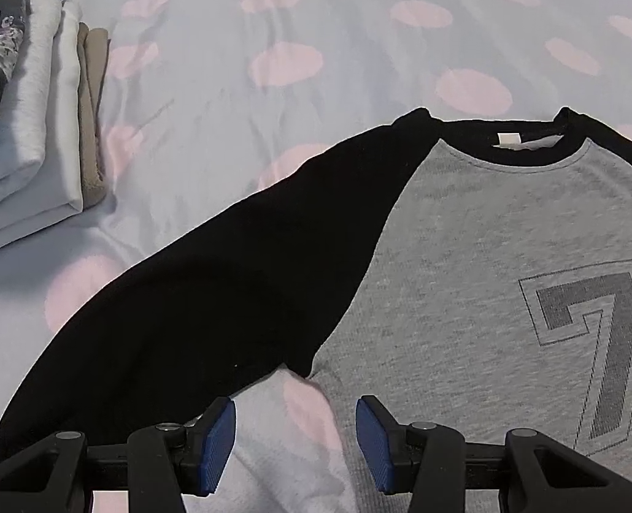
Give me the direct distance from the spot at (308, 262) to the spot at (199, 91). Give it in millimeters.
approx. 199 millimeters
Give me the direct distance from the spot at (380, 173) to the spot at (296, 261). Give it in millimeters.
approx. 88 millimeters
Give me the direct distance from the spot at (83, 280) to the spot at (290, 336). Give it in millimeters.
approx. 144 millimeters
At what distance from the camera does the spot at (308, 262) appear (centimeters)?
approx. 27.3 centimeters
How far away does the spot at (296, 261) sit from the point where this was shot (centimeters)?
approx. 27.4 centimeters
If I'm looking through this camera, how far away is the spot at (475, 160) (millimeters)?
approx. 315 millimeters
